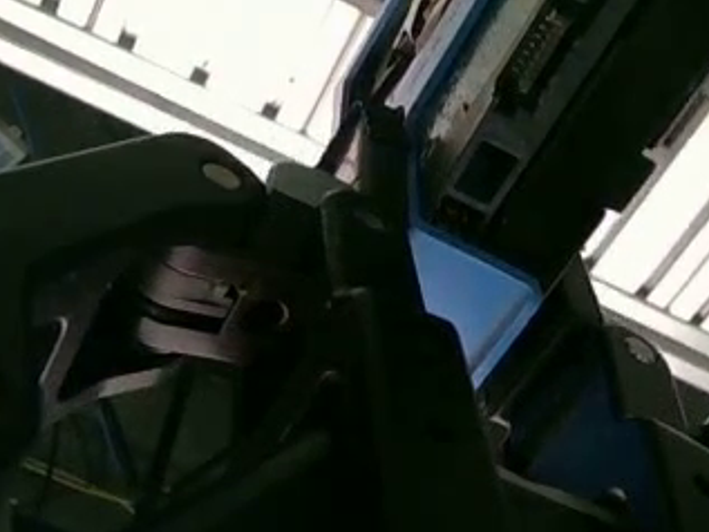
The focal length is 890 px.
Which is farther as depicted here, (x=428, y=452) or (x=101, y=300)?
(x=101, y=300)

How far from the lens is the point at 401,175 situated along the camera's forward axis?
0.420ft

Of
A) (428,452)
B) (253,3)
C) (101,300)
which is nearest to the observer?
(428,452)

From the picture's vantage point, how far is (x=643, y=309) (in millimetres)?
519

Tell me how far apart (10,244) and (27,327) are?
0.011 m

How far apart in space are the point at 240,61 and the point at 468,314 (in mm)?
360

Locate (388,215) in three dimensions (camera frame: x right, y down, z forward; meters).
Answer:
(0.004, -0.007, 0.116)

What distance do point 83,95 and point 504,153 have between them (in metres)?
0.392

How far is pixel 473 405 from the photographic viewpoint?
8.6 centimetres

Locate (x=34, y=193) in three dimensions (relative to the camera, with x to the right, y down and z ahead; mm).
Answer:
(-32, -7, 90)

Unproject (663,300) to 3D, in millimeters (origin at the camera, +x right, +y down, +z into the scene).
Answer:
(182, 20, 516)

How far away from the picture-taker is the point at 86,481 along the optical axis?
1619 mm

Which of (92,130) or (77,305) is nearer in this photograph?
(77,305)

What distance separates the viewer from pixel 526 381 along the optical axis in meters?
0.134

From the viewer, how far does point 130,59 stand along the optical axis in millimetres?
456

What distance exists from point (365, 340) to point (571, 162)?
0.044 meters

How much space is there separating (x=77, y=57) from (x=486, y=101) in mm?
389

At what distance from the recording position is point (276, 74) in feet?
1.504

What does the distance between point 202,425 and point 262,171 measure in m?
1.148

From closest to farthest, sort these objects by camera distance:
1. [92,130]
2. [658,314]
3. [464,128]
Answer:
1. [464,128]
2. [658,314]
3. [92,130]

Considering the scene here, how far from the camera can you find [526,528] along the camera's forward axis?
8.4cm

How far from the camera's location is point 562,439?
11.9 centimetres

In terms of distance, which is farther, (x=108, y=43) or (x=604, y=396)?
(x=108, y=43)
